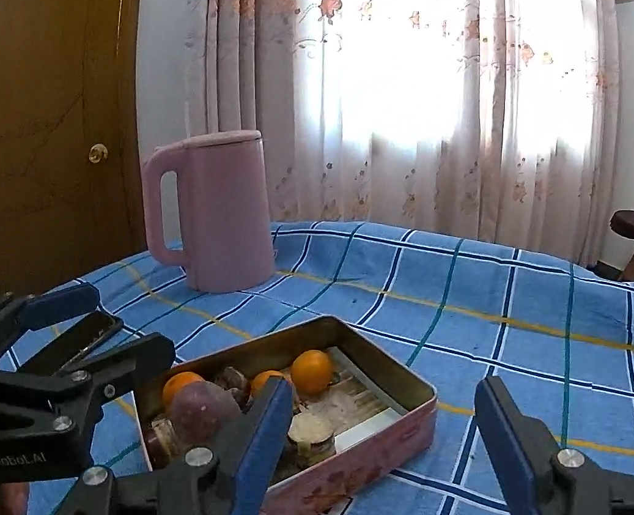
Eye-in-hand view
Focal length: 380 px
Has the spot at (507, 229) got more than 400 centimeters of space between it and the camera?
No
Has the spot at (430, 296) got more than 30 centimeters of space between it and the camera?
Yes
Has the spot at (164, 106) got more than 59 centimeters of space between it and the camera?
Yes
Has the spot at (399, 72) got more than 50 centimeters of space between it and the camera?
Yes
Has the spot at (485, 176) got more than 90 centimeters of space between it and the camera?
Yes
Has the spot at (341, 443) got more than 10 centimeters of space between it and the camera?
Yes
